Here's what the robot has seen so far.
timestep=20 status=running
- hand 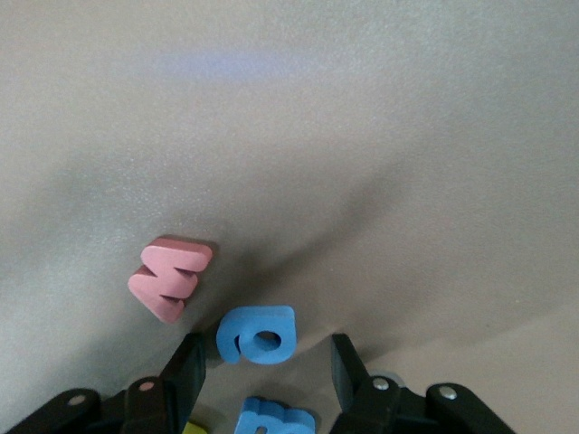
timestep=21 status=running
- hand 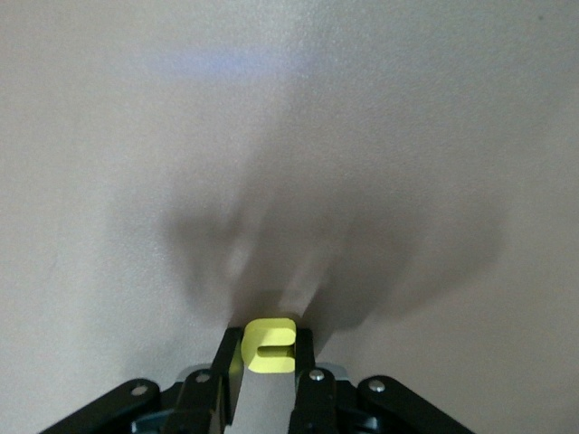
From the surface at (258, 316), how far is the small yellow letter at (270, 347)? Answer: 1.5 cm
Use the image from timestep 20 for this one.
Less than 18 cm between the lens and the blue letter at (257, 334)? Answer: yep
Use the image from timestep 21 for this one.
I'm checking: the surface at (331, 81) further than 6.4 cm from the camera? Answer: yep
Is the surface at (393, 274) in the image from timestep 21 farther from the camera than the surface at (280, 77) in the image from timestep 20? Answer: yep
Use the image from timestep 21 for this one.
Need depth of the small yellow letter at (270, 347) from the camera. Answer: 15.3 cm
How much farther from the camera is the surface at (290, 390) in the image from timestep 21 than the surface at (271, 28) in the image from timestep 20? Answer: 5.2 cm
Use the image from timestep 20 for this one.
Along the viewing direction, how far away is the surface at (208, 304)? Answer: 14.7 cm
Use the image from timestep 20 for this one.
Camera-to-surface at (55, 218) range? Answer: 13.8 cm
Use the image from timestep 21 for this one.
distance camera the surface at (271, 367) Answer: 14.8 cm
